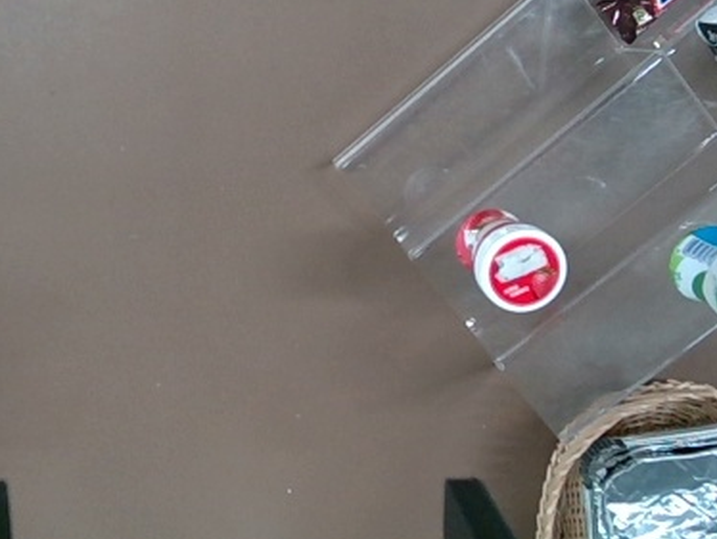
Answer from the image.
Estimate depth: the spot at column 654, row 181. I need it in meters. Approximately 0.634 m.
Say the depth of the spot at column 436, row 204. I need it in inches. It's 24.5 in away.
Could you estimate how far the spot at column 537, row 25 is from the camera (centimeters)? It's about 58.9 cm away.
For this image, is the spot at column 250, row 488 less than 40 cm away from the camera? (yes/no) No
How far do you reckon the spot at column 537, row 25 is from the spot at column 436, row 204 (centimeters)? 15.6 cm or so.
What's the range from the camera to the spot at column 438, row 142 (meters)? Somewhere near 0.611 m.
